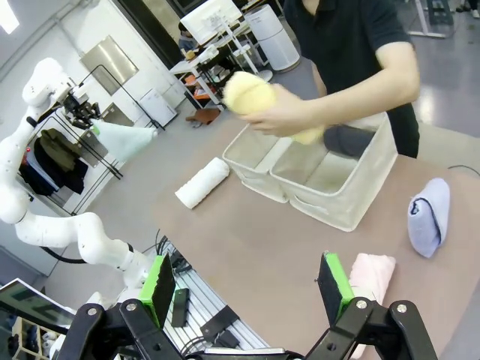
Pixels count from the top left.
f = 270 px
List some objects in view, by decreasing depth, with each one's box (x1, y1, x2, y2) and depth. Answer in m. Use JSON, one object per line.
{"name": "black jacket", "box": [34, 138, 88, 194], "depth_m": 3.562}
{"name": "black jacket", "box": [19, 164, 55, 196], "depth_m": 3.227}
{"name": "white air purifier", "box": [244, 4, 300, 71], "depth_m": 2.879}
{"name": "white computer monitor", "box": [181, 0, 242, 45], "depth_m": 2.674}
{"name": "white rolled towel", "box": [175, 158, 230, 209], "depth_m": 0.967}
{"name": "beige fabric storage bin", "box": [223, 125, 292, 203], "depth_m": 0.930}
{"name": "beige fabric storage bin", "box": [271, 113, 398, 232], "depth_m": 0.710}
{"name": "white rolled towel", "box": [349, 254, 396, 359], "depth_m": 0.466}
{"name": "blue rolled towel", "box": [408, 178, 450, 258], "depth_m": 0.386}

